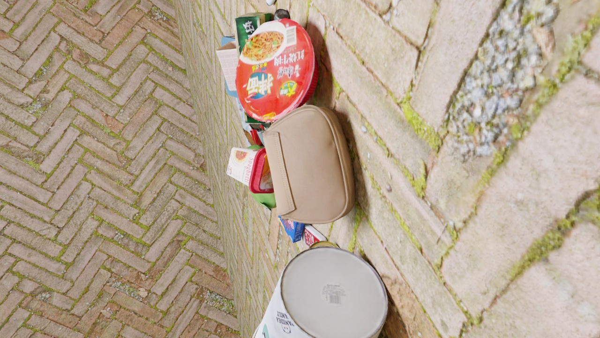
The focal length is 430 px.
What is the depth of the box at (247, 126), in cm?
133.5
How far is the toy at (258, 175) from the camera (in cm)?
124.6
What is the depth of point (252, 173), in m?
1.053
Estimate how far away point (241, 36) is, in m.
0.971
